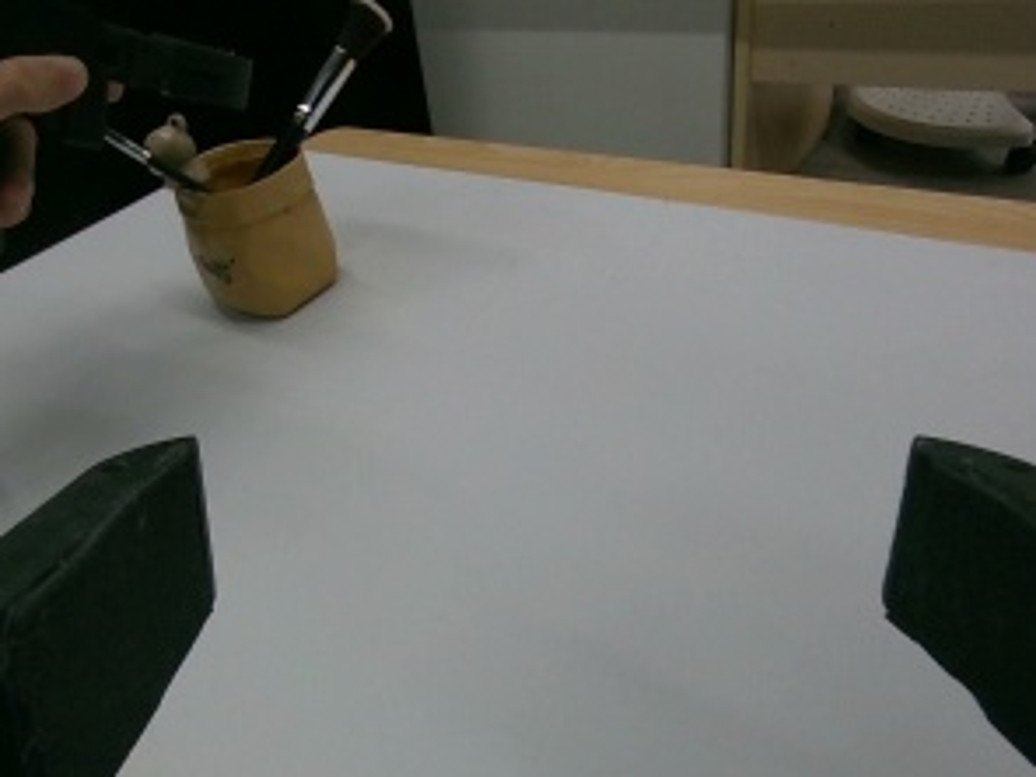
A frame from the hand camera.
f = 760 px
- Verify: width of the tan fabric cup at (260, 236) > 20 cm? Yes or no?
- No
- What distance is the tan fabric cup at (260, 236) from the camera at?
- 40.0 cm
